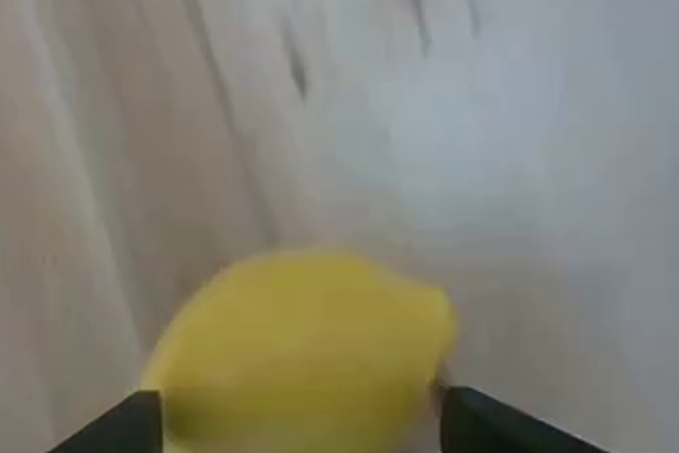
**Compute the left/right, up/down and forward/back components of the move to the little round yellow toy lemon located at (304, 345), in the hand frame. I need it in millimeters. Return JSON. Use signs: + is left and down and forward.**
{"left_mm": 1, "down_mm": -12, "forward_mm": -1}

